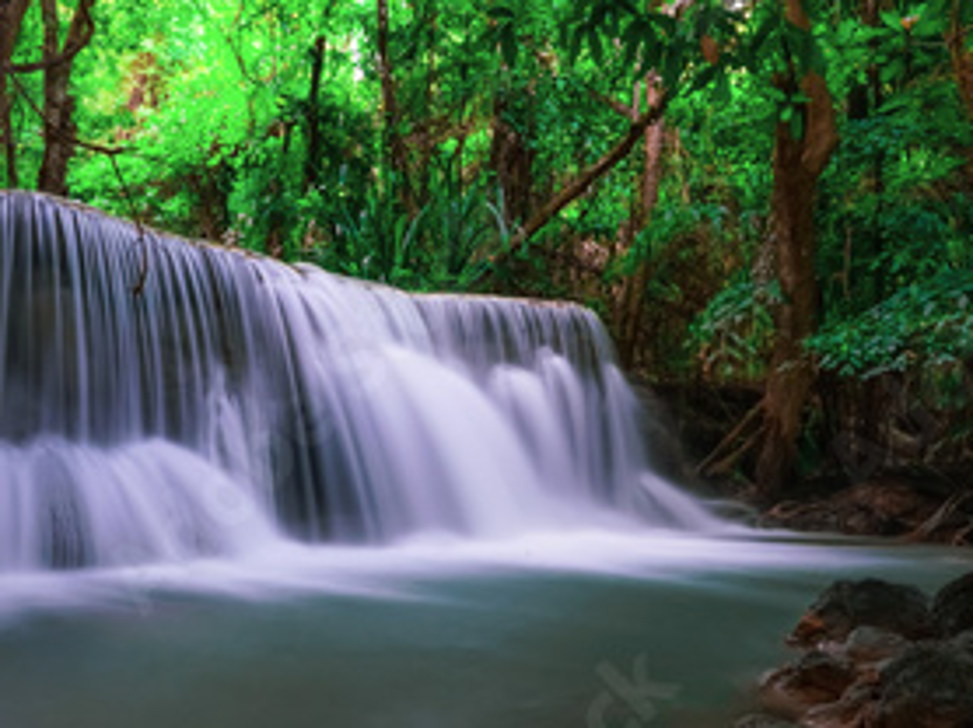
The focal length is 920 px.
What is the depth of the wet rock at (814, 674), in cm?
313.9
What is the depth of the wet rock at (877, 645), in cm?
338.0
